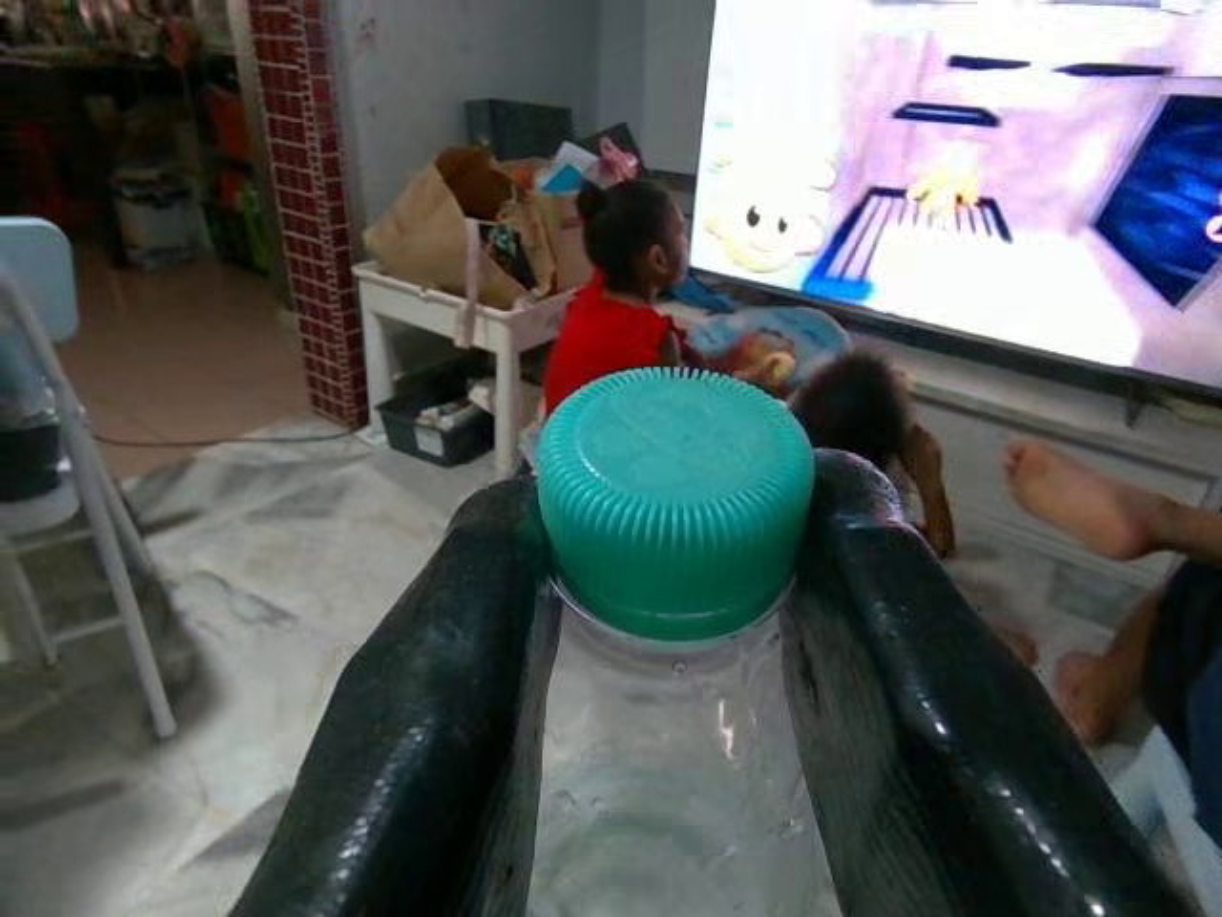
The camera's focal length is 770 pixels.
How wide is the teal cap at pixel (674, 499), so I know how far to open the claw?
2.9 centimeters

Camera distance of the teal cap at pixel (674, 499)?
7.3 centimeters

